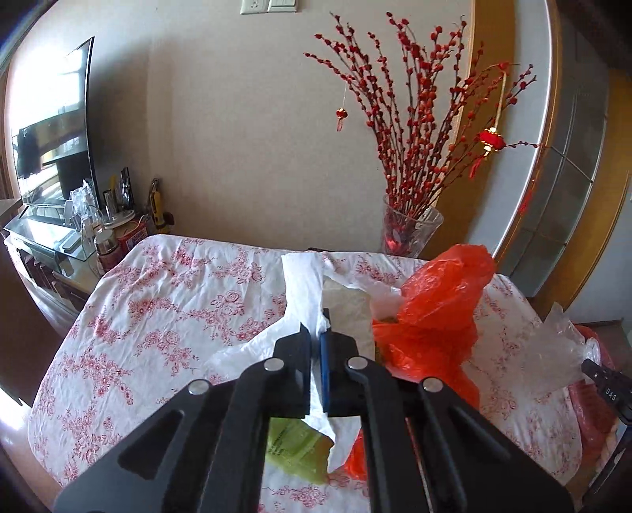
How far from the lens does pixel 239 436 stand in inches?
1.83

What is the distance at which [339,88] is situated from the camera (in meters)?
0.550

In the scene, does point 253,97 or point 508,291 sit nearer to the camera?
point 508,291

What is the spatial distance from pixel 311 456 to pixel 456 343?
0.519 ft

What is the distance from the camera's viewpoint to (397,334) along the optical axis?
0.179 m

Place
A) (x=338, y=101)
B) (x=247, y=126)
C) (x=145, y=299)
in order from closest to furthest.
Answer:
(x=145, y=299)
(x=338, y=101)
(x=247, y=126)

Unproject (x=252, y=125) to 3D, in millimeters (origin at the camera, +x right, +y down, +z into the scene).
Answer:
(-185, -397, 637)

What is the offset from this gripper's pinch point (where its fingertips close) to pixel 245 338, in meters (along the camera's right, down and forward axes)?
(-0.069, 0.046, 0.096)

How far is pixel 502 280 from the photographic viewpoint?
0.334 metres

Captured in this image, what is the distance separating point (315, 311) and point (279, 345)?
23 mm

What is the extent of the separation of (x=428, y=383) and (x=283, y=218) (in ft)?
2.581

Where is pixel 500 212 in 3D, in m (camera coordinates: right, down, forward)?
(0.686, -0.168, 0.688)

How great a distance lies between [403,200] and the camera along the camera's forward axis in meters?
0.427

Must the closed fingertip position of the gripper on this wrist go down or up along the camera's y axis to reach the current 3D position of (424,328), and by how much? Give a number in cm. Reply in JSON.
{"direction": "down", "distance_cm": 2.3}

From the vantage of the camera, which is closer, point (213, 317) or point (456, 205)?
point (213, 317)

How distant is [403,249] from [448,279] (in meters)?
0.341

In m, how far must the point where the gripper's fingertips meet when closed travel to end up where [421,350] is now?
0.110

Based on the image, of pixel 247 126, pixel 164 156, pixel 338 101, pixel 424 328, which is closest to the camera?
pixel 424 328

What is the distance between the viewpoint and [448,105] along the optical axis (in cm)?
52.3

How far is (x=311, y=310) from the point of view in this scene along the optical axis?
0.105 metres

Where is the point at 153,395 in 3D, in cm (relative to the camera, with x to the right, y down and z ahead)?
(-14.3, 12.2, 15.5)

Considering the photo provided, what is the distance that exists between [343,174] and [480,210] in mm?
510

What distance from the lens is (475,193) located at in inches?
25.67

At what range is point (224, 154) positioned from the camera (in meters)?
0.697

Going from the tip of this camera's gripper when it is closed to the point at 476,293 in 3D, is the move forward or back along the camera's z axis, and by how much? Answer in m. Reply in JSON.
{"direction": "forward", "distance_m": 0.030}

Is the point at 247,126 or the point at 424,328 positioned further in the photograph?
the point at 247,126

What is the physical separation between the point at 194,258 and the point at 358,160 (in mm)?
555
